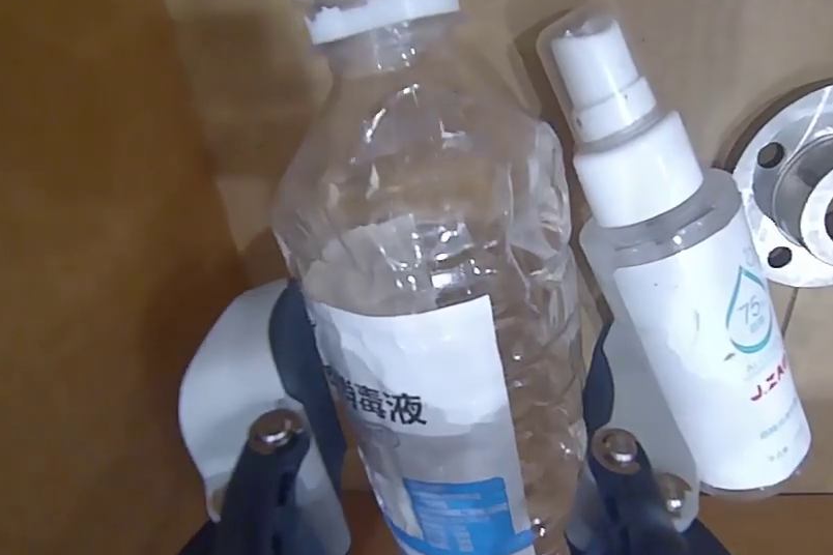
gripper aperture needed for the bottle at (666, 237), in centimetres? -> 3.6 centimetres
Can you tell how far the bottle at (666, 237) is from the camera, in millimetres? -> 113 millimetres
